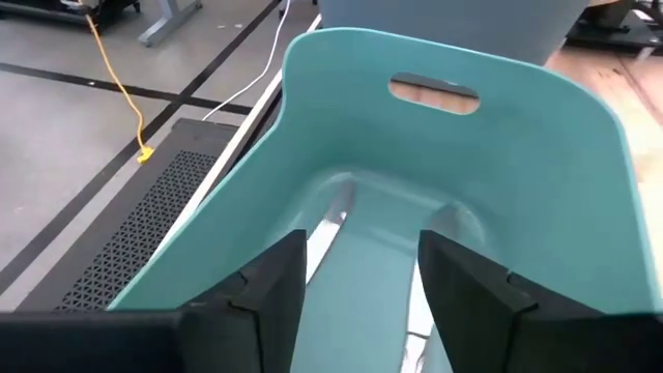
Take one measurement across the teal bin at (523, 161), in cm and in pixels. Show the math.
Real size ~ 21.4 cm
Edge pixels: (170, 241), (626, 143)
Apparent size = sqrt((626 - 170)**2 + (241 - 143)**2) = 466 px
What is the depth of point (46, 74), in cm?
198.5
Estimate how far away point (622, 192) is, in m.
0.134
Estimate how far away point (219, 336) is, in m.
0.046
